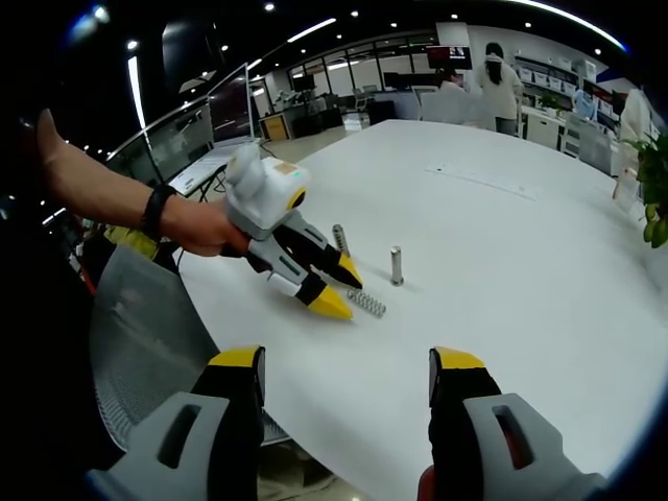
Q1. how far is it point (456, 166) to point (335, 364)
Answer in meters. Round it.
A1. Somewhere around 0.55 m.

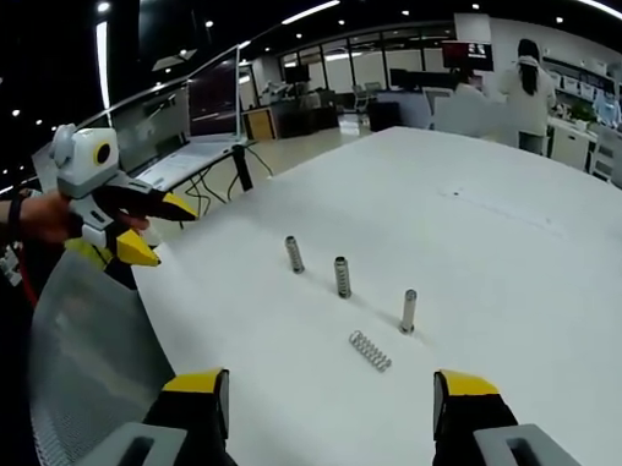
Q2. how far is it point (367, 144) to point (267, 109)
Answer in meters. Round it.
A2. Somewhere around 4.61 m.

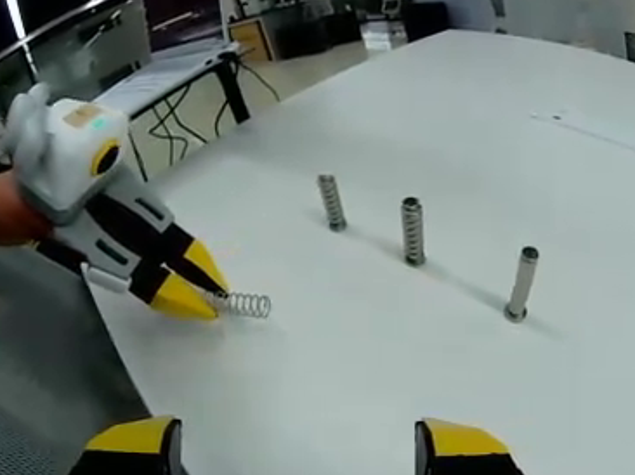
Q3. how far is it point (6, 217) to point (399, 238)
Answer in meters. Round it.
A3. Somewhere around 0.32 m.

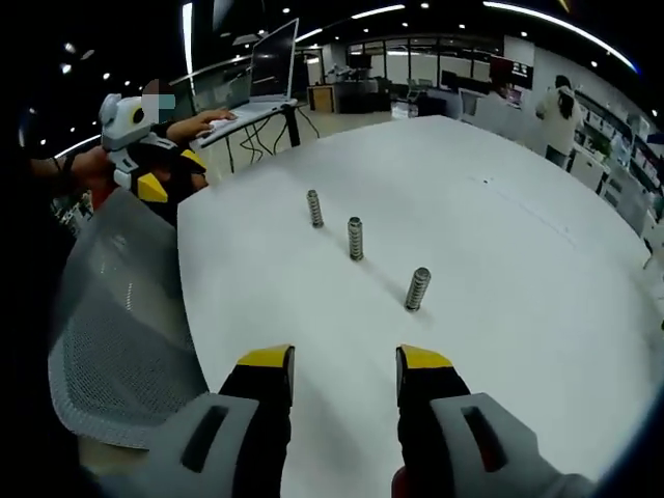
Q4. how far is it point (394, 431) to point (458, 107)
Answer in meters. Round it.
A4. Somewhere around 4.83 m.

